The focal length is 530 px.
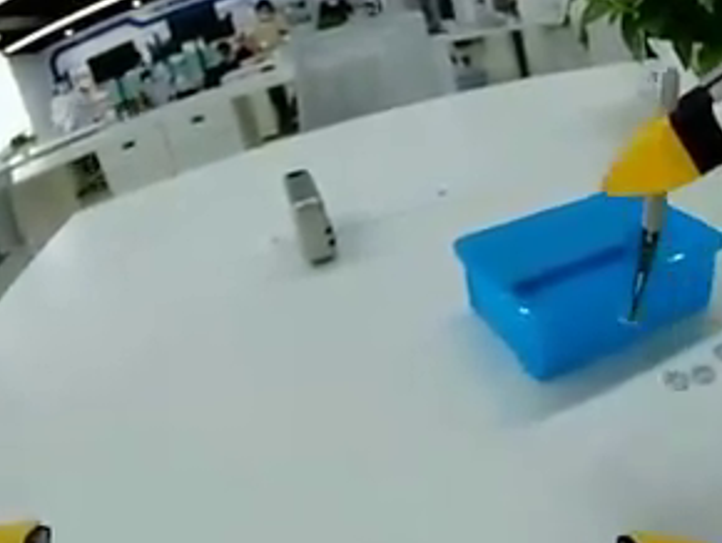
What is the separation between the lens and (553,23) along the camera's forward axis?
3.026m

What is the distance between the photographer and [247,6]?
4641 mm

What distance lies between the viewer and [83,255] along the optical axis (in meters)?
0.774

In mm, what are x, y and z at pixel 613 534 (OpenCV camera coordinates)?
(119, 121, 203)

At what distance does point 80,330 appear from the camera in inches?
20.74

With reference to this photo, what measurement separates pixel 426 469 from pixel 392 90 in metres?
1.580

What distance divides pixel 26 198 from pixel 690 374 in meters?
3.891

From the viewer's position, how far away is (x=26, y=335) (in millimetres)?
553

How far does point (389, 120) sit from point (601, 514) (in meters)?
0.903

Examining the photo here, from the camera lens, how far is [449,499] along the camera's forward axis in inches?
9.83

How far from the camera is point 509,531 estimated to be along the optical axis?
0.222 metres

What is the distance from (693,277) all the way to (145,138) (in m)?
2.665

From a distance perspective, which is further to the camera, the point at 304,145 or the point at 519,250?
the point at 304,145

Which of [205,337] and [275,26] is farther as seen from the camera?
[275,26]

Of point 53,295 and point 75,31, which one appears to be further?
point 75,31

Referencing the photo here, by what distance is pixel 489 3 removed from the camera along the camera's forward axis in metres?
3.289

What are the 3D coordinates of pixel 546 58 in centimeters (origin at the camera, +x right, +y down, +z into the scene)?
(134.8, -153.5, 341.3)

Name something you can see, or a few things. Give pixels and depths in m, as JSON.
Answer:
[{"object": "blue container", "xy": [546, 315], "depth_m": 0.279}, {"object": "washers", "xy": [703, 372], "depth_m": 0.270}, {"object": "tweezers", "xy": [646, 260], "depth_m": 0.225}, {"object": "plant", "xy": [680, 6], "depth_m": 0.543}]
